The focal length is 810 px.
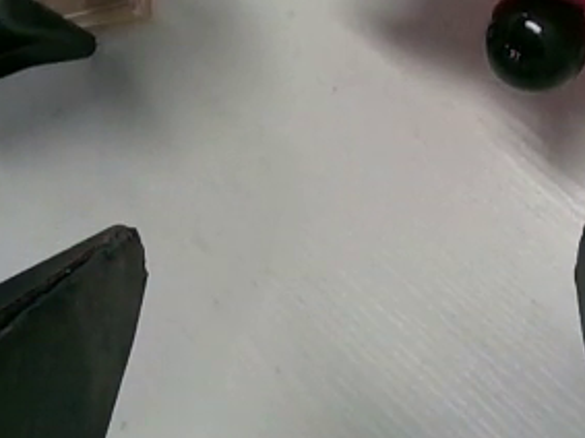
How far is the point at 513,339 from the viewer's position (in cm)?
27.5

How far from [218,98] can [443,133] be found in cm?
10.2

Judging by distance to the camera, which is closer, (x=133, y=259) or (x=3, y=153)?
(x=133, y=259)

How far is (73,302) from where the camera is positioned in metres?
0.123

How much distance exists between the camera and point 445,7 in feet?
1.000

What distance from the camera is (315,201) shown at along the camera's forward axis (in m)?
0.318

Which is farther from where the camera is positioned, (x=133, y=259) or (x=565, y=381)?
(x=565, y=381)

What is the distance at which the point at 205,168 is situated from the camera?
1.129 ft

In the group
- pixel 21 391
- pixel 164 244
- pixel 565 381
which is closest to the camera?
pixel 21 391

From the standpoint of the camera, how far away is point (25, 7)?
31.5 cm

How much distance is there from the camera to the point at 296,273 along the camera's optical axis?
318 mm

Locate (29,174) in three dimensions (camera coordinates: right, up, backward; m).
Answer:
(-0.119, 0.021, -0.388)

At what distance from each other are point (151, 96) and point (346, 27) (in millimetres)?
95

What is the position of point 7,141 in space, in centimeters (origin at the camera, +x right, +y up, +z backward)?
(-13.3, 3.7, -39.8)

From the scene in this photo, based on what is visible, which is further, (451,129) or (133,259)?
(451,129)

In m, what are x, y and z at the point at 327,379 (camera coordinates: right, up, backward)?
(0.014, -0.059, -0.305)

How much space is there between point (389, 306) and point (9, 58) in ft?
0.617

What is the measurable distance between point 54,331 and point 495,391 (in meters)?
0.194

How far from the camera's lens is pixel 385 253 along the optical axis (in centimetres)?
30.2

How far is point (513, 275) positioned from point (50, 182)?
0.215 meters

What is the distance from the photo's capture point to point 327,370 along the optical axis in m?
0.306

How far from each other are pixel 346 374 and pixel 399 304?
0.033m

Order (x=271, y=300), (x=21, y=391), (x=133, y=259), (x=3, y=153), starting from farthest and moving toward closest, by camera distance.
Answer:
(x=3, y=153)
(x=271, y=300)
(x=133, y=259)
(x=21, y=391)
